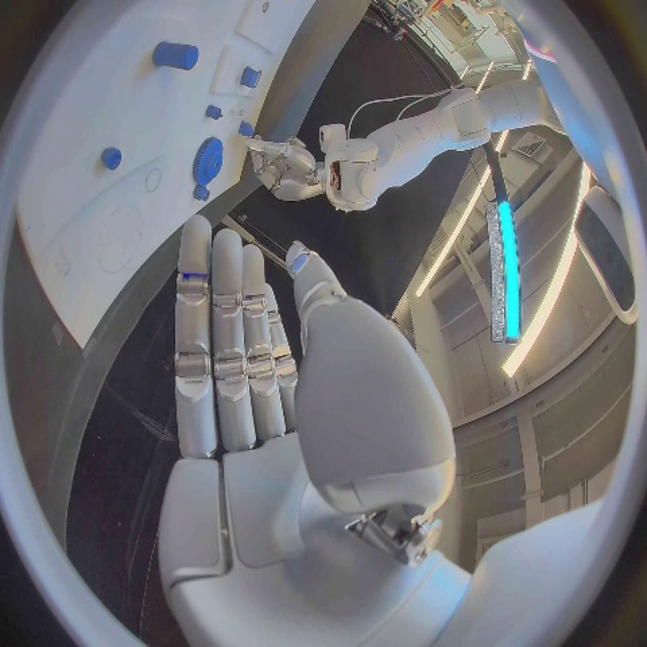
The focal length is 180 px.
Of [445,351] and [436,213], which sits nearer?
[436,213]

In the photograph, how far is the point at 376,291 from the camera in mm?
1375

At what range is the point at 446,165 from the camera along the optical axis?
90.9 centimetres

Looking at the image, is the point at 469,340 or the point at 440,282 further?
the point at 440,282

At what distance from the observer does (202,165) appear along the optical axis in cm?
18.7

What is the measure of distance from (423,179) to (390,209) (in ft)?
1.032

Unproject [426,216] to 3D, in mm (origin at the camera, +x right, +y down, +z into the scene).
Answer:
(796, -621, 1094)

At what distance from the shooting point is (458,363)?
223.5cm

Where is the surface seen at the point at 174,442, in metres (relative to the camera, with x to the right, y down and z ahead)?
(-0.551, 0.371, 0.509)

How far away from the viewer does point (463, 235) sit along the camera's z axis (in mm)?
2662

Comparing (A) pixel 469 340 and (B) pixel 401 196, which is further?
(A) pixel 469 340

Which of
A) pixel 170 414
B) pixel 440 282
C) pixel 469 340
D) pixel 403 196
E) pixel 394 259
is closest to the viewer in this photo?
pixel 170 414

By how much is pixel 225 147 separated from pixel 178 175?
0.114m

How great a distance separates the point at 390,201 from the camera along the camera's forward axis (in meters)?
1.041

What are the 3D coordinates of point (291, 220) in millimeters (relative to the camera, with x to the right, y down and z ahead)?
(-159, -514, 1060)

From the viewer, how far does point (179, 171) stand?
164mm

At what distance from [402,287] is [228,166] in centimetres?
139.3

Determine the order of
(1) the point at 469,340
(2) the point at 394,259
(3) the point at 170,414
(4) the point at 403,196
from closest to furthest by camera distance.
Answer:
(3) the point at 170,414 → (4) the point at 403,196 → (2) the point at 394,259 → (1) the point at 469,340

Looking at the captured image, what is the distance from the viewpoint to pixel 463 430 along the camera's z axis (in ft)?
4.476

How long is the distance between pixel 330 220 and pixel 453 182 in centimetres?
99.0

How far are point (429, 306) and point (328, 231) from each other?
2.243 meters

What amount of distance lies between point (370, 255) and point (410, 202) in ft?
1.382

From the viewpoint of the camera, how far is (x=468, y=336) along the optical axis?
217.4 centimetres
